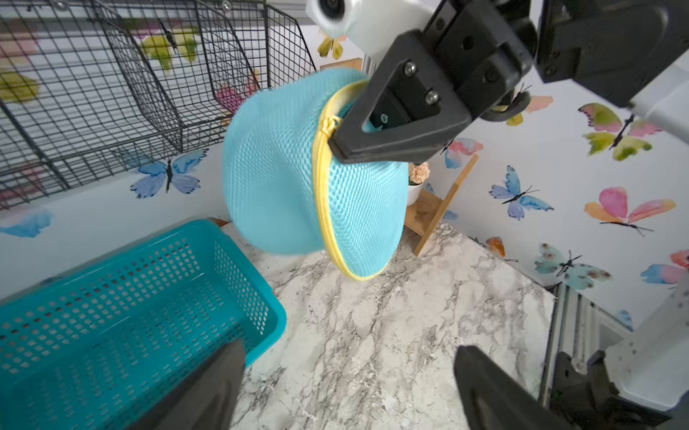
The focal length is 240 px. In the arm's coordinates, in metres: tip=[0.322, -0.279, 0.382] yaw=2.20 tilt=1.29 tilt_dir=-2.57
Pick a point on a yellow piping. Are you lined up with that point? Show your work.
Yellow piping: at (319, 194)
Spot straight below the gripper: below the picture
Gap right in the picture: about -0.019 m
Gap up in the picture: about 0.064 m
Picture right, in the arm's axes = (cos(yaw), sin(yaw)) = (cos(2.20), sin(2.20)) = (-0.589, 0.808)
Picture up, in the arm's axes = (-sin(yaw), cos(yaw)) = (-0.808, -0.589)
Move = gap right * picture right + gap up * picture up = -0.019 * (-0.589, 0.808) + 0.064 * (-0.808, -0.589) = (-0.041, -0.053) m
Goal = tip + move = (0.322, -0.279) + (-0.041, -0.053) = (0.281, -0.332) m
Length of the move = sqrt((-0.041)^2 + (-0.053)^2) = 0.067 m
Lined up (within 0.02 m)? 0.067 >= 0.02, so no
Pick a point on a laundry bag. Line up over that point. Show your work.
Laundry bag: at (284, 178)
Spot straight below the gripper: below the picture
Gap right in the picture: about -0.040 m
Gap up in the picture: about 0.081 m
Picture right, in the arm's axes = (cos(yaw), sin(yaw)) = (cos(2.20), sin(2.20)) = (-0.589, 0.808)
Picture up, in the arm's axes = (-sin(yaw), cos(yaw)) = (-0.808, -0.589)
Move = gap right * picture right + gap up * picture up = -0.040 * (-0.589, 0.808) + 0.081 * (-0.808, -0.589) = (-0.042, -0.080) m
Goal = tip + move = (0.322, -0.279) + (-0.042, -0.080) = (0.280, -0.359) m
Length of the move = sqrt((-0.042)^2 + (-0.080)^2) = 0.090 m
Lined up before the move (within 0.02 m)? 0.090 >= 0.02, so no
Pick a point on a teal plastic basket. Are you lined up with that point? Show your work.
Teal plastic basket: at (239, 283)
Spot straight below the gripper: below the picture
Gap right in the picture: about -0.134 m
Gap up in the picture: about 0.200 m
Picture right, in the arm's axes = (cos(yaw), sin(yaw)) = (cos(2.20), sin(2.20)) = (-0.589, 0.808)
Picture up, in the arm's axes = (-sin(yaw), cos(yaw)) = (-0.808, -0.589)
Move = gap right * picture right + gap up * picture up = -0.134 * (-0.589, 0.808) + 0.200 * (-0.808, -0.589) = (-0.083, -0.226) m
Goal = tip + move = (0.322, -0.279) + (-0.083, -0.226) = (0.239, -0.505) m
Length of the move = sqrt((-0.083)^2 + (-0.226)^2) = 0.241 m
Lined up (within 0.02 m)? 0.241 >= 0.02, so no
